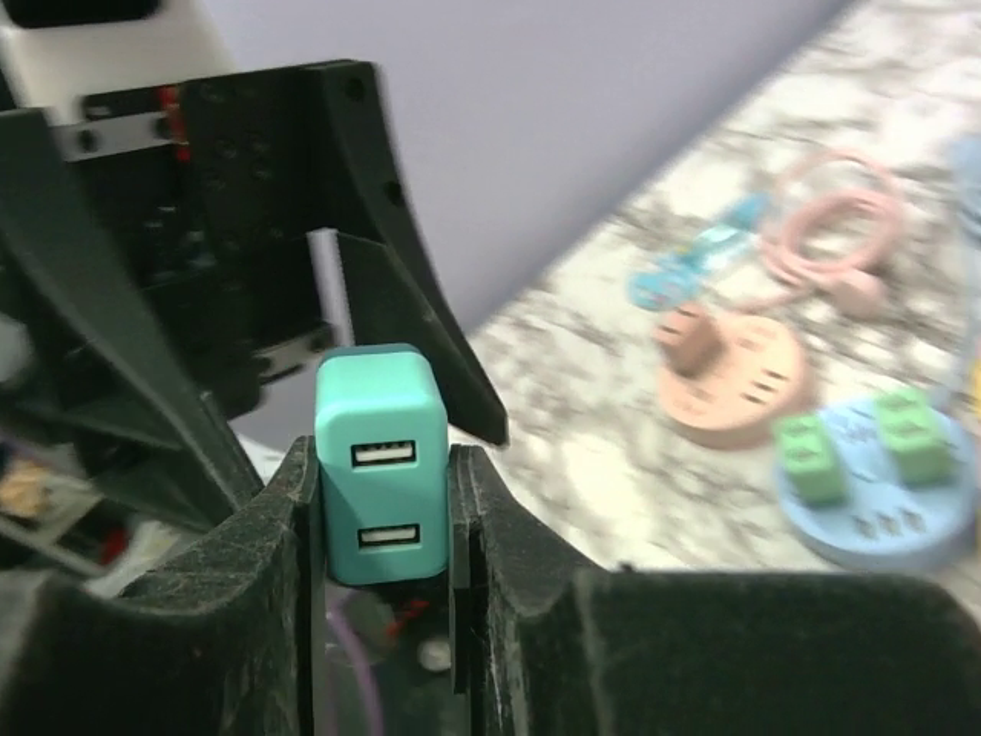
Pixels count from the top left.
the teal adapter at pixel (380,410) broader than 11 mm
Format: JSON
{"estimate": true}
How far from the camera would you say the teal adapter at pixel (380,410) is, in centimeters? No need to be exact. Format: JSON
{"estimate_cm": 13}
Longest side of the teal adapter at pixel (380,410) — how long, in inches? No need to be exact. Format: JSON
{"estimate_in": 2}
